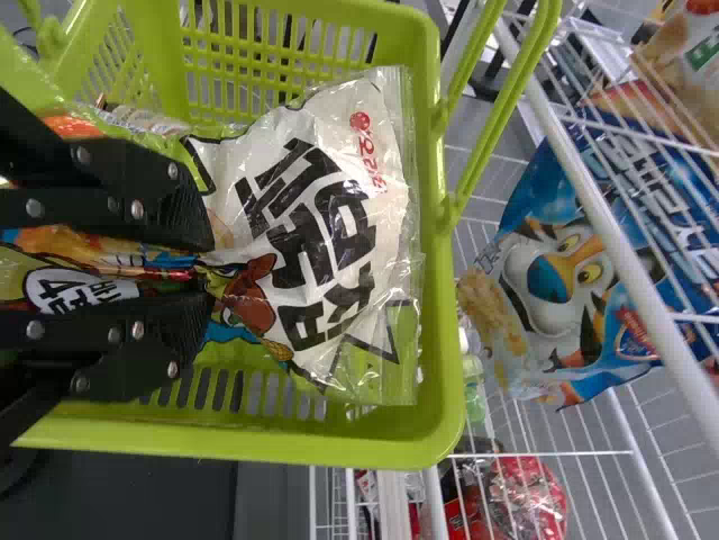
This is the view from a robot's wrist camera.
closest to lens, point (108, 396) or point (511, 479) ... point (108, 396)
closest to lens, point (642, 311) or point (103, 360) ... point (103, 360)
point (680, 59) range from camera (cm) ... 39
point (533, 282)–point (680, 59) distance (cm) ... 24
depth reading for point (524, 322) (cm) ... 46
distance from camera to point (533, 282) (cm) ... 45
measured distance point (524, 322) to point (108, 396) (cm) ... 41
